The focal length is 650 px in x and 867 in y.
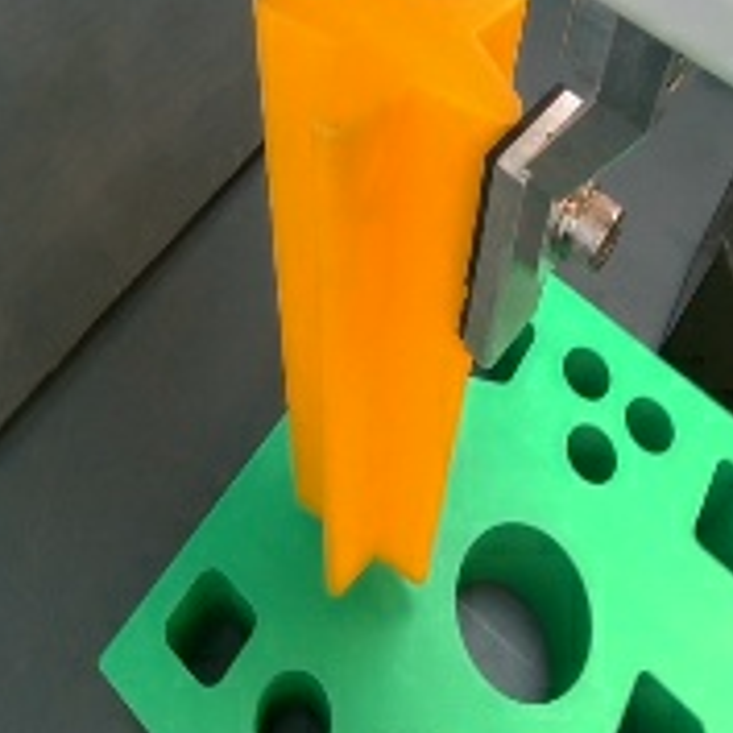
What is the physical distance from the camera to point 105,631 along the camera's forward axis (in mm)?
278

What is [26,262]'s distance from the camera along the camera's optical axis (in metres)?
0.312

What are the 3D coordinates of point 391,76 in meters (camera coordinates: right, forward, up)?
(0.004, 0.114, 0.038)

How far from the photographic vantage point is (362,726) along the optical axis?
0.225 meters

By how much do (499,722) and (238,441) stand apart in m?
0.160

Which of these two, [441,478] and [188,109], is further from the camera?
[188,109]

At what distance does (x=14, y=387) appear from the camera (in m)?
0.309

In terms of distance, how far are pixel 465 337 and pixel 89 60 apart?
27.7 centimetres

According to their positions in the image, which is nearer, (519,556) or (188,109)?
(519,556)

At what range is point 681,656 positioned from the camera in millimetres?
245

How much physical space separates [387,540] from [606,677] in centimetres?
9.7

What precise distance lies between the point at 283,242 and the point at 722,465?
0.230 meters

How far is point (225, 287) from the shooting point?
362 millimetres

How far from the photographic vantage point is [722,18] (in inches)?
2.66

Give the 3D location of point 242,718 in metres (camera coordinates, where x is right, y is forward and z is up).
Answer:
(-0.043, 0.222, -0.091)

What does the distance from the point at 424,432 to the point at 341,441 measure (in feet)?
0.070

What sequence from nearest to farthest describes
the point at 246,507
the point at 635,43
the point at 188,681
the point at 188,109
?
the point at 635,43 < the point at 188,681 < the point at 246,507 < the point at 188,109

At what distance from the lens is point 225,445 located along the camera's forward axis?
0.321 metres

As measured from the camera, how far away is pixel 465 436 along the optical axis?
277mm

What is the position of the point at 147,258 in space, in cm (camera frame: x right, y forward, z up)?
(-12.0, 35.3, 4.4)

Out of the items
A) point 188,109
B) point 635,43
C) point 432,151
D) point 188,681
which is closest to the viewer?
point 635,43

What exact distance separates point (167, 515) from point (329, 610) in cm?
10.2
